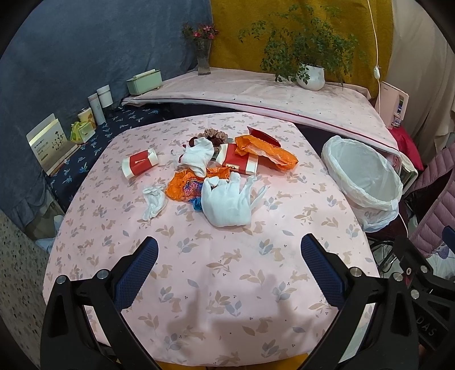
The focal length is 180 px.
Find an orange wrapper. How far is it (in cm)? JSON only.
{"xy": [285, 159], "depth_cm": 33.2}
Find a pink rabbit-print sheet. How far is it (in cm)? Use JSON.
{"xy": [225, 296], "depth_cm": 20.2}
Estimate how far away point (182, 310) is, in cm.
18.7
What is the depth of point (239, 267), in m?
0.230
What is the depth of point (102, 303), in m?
0.044
